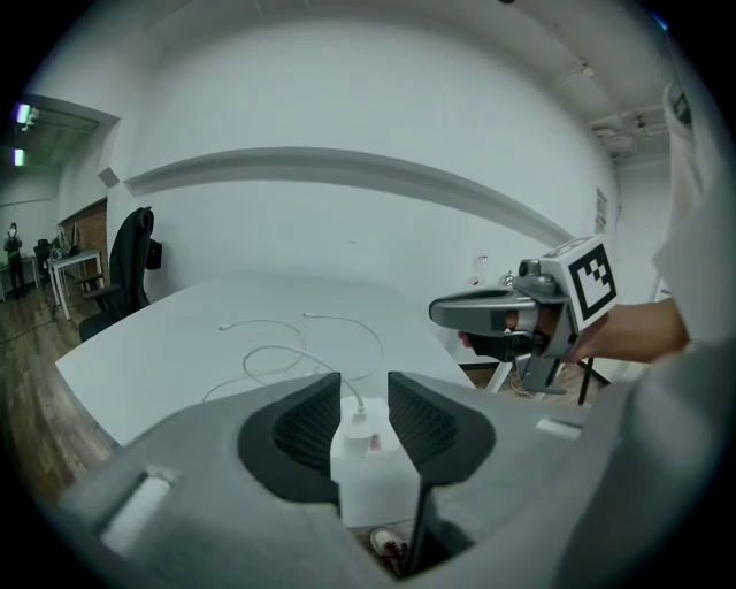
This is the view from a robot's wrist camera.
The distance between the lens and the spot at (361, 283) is 105 centimeters.
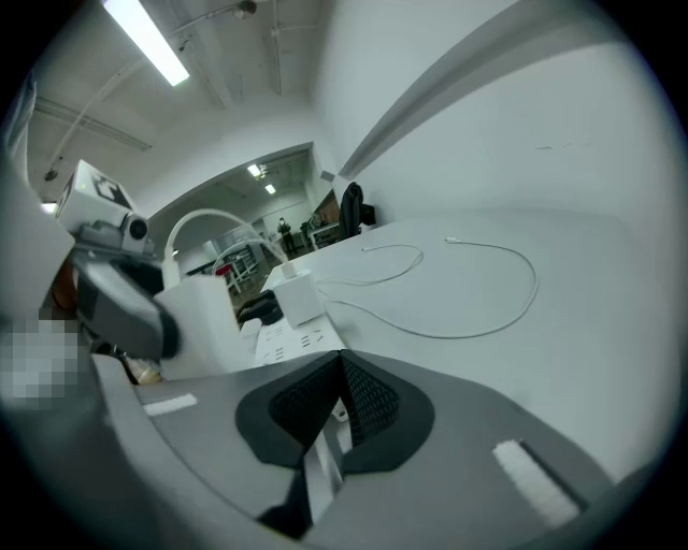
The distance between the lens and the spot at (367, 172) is 171 centimeters.
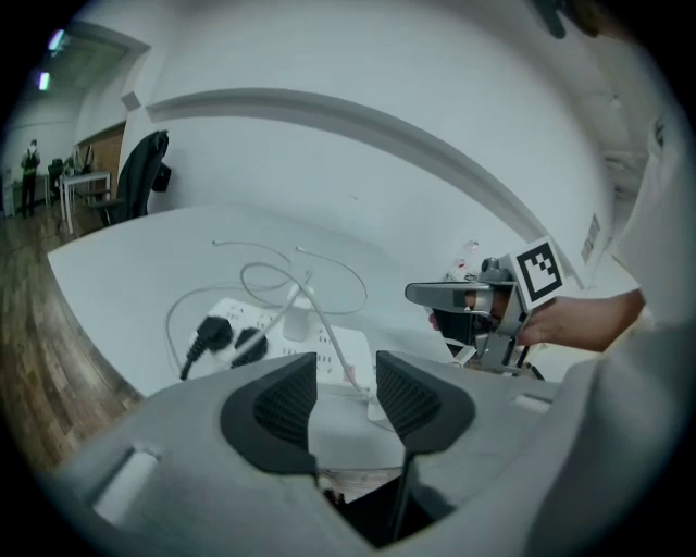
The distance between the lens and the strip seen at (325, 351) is 20 centimeters.
